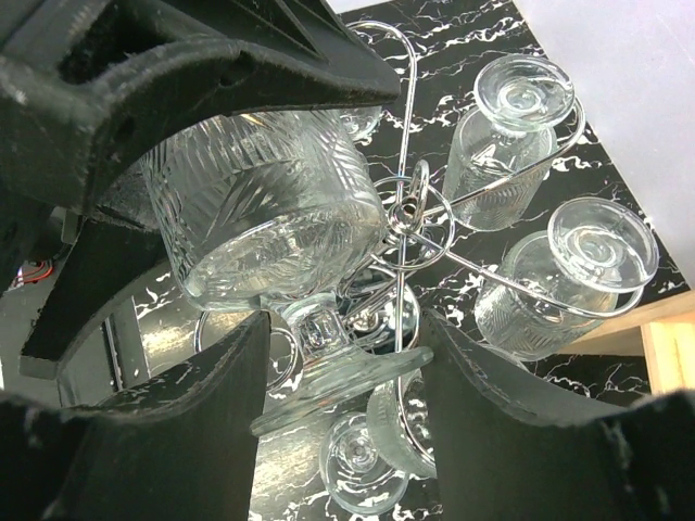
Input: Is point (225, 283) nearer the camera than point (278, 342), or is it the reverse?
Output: Point (225, 283) is in front.
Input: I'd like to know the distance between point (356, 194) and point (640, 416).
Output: It's about 8.6 cm.
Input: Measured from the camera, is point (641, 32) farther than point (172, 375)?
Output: yes
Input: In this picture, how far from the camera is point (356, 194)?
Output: Looks like 11.5 cm.
